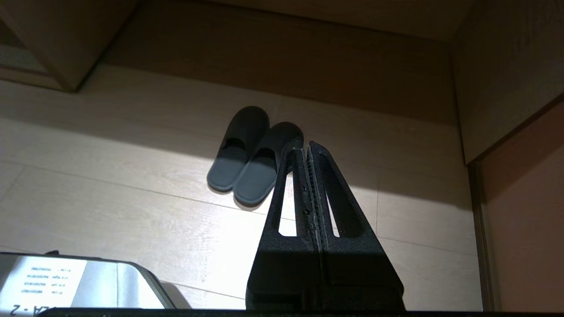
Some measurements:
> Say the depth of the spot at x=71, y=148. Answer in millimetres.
Its depth is about 771 millimetres.
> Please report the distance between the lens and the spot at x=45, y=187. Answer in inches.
The spot at x=45, y=187 sits about 28 inches away.
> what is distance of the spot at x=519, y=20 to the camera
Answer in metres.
About 0.69 metres from the camera.
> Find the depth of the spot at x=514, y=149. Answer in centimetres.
It's roughly 65 centimetres from the lens.
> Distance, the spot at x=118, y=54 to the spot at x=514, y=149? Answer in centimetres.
Roughly 116 centimetres in a straight line.
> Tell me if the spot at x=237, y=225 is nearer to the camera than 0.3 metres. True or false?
False.
